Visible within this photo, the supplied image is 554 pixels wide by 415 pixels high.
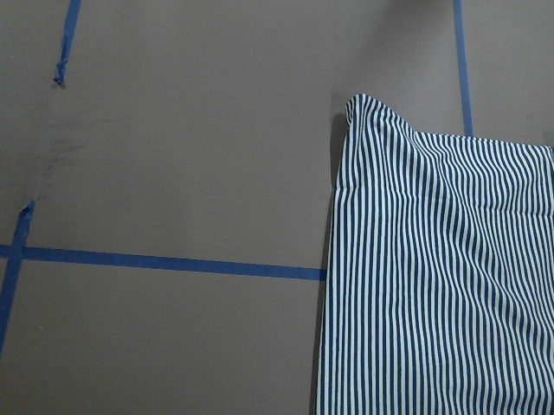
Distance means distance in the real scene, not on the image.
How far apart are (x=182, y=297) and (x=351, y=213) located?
163 mm

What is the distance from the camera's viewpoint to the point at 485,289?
1.193 ft

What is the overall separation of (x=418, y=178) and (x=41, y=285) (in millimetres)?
335

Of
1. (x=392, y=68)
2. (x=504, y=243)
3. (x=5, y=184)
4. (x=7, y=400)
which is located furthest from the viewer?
(x=392, y=68)

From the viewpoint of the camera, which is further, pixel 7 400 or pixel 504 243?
pixel 504 243

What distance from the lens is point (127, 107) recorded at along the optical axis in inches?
14.13

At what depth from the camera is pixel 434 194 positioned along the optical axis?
0.379 m

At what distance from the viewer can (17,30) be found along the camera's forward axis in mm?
361

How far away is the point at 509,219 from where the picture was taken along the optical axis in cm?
39.3

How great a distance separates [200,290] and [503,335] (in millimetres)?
268

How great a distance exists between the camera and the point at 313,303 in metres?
0.339

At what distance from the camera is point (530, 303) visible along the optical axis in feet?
1.205

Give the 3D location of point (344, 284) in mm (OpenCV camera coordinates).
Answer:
(58, 64, 345)

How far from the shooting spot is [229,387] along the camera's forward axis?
31.1cm

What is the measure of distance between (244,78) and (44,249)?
230mm

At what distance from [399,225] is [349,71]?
16.5cm

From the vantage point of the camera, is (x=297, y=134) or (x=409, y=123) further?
(x=409, y=123)

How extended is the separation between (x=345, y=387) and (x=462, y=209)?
0.639 ft

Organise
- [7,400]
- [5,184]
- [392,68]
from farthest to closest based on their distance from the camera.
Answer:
[392,68]
[5,184]
[7,400]

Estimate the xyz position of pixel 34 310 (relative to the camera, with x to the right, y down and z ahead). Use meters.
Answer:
(-0.183, 0.076, 0.303)

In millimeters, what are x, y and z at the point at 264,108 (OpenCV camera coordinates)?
(-12, -96, 382)

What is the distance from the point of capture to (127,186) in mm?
340

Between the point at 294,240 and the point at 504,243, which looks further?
the point at 504,243
